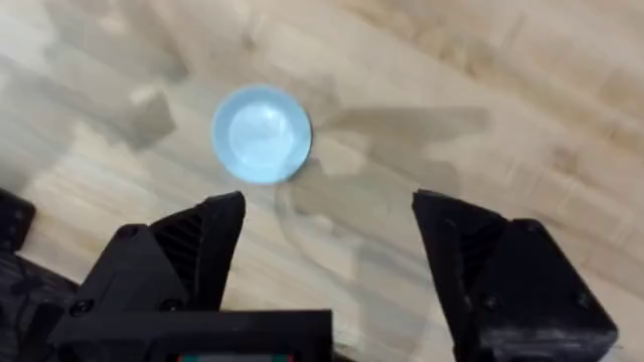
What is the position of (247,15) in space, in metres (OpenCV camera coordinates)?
(-0.089, -0.180, 0.412)

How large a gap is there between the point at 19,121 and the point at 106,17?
16.2 centimetres

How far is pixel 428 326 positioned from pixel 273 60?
376 mm

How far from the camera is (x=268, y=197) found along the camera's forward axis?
17.44 inches

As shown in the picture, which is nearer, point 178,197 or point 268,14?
point 268,14

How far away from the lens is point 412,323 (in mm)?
464

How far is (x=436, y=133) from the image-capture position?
16.84 inches

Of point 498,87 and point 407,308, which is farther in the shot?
point 407,308

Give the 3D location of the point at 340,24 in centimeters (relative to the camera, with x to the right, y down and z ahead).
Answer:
(1.6, -16.9, 41.2)

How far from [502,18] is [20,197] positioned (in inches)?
23.78

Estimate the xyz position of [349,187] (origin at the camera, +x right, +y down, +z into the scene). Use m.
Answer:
(0.028, 0.014, 0.440)

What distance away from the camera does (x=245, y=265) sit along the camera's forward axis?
45.7 cm

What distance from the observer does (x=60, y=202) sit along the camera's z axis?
44.8cm

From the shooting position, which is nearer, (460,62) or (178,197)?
(460,62)

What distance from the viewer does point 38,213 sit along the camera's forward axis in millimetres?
450

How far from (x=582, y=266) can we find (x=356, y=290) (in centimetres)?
27.7

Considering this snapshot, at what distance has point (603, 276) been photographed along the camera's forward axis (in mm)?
450

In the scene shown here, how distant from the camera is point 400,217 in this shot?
0.444 metres

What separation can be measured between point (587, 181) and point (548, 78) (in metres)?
0.130

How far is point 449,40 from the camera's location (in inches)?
16.23

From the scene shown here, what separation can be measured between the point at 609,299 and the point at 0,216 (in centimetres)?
74.6
